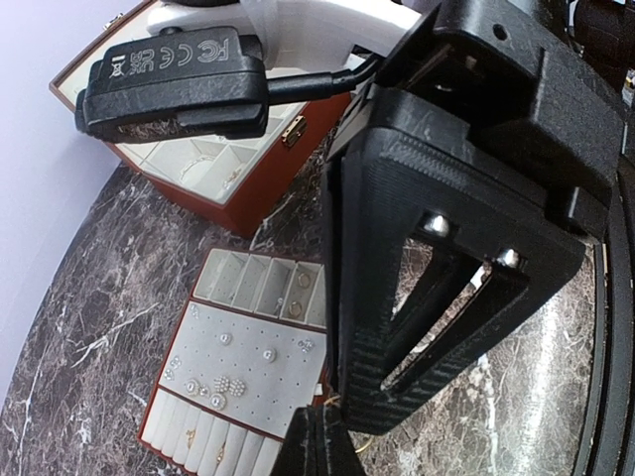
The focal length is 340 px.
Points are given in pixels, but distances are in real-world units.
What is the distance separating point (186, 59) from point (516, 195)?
0.265 ft

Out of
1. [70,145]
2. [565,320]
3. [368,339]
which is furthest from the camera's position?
[70,145]

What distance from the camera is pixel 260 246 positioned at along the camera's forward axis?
0.348m

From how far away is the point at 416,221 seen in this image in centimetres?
6.4

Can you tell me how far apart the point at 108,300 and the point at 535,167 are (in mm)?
458

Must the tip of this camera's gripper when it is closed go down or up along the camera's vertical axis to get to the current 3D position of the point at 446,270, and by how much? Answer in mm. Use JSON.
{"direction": "up", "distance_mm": 43}

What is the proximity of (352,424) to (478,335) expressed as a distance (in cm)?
4.2

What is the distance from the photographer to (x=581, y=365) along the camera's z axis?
192 mm

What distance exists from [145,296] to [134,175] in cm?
24.7

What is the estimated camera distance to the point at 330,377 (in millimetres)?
113

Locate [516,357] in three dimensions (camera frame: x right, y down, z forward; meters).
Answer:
(0.158, 0.090, 0.216)

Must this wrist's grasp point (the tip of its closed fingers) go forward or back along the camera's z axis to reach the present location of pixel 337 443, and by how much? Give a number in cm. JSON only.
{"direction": "back", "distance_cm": 2.3}

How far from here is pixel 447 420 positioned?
0.695 ft

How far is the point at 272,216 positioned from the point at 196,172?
0.500ft

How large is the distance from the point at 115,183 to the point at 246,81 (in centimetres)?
55.7

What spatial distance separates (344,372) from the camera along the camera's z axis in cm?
8.1

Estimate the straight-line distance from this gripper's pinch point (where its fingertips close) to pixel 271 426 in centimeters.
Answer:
16.5

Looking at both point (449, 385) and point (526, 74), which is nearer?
point (526, 74)

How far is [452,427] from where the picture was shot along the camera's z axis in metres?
0.208

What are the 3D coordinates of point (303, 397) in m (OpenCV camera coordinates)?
(-0.004, 0.117, 0.235)

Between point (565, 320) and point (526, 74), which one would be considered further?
point (565, 320)

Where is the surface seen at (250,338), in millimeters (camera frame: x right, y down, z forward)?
(-49, 83, 273)

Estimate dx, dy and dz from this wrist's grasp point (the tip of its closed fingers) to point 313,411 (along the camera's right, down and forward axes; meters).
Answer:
(-0.001, -0.006, -0.005)

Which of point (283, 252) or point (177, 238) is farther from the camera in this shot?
point (177, 238)

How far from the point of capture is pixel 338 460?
63 mm

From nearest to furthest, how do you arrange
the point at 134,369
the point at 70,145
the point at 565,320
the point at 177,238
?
the point at 565,320, the point at 134,369, the point at 177,238, the point at 70,145

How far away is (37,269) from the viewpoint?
45.4 centimetres
